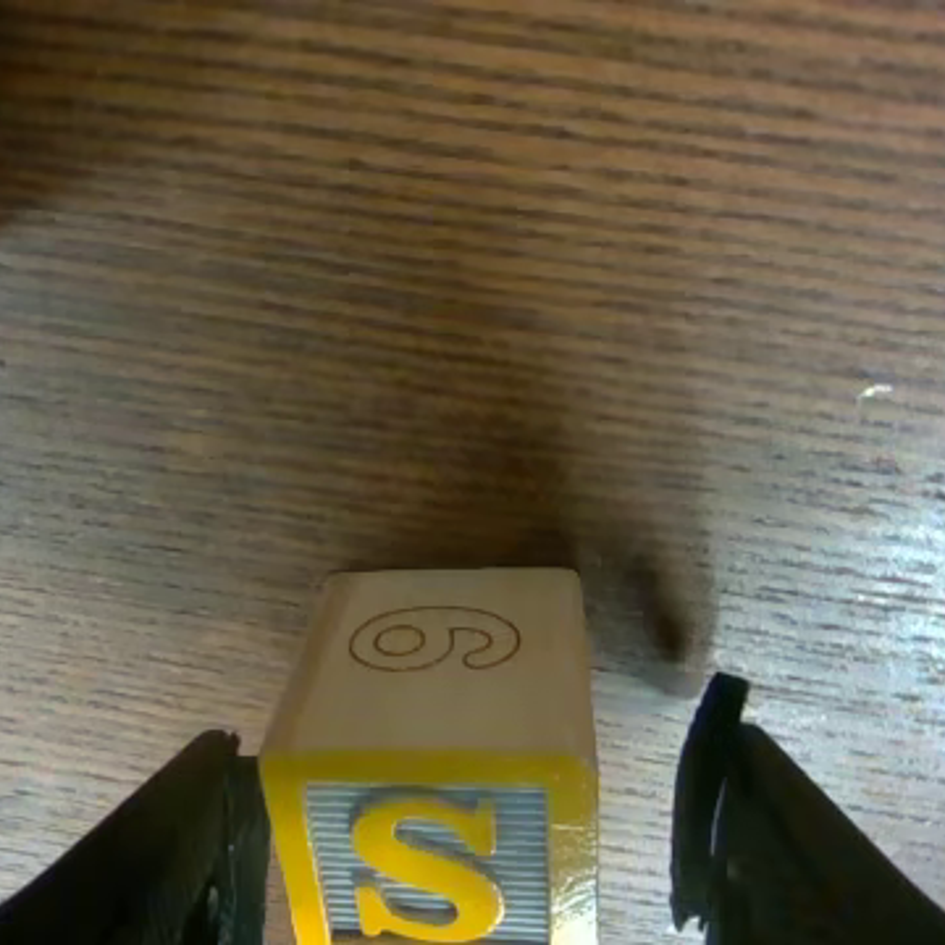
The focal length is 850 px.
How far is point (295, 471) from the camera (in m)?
0.097
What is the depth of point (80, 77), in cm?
8.2
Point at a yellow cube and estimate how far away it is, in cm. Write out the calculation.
Position in the image: (429, 746)
Endpoints: (261, 757), (594, 757)
Apparent size = 594 - 261 = 333 px
Physical size ~ 3.0 cm
Distance from the camera = focal length * physical size / apparent size = 850 * 3.0 / 333 = 7.7 cm
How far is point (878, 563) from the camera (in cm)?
9.4
